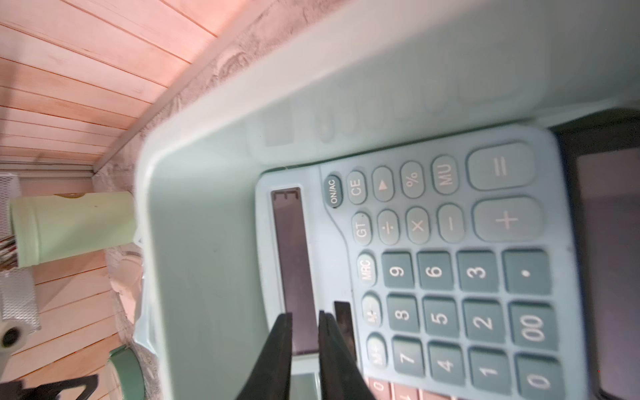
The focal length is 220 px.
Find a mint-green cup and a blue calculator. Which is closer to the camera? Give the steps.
Mint-green cup: pixel (72, 228), depth ≈ 37.3 cm
Blue calculator: pixel (467, 276), depth ≈ 10.3 cm
Compare the depths: 10.3 < 37.3
Closer to the camera: blue calculator
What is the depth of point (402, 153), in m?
0.11
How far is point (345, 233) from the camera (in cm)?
13.0
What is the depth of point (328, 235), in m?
0.14
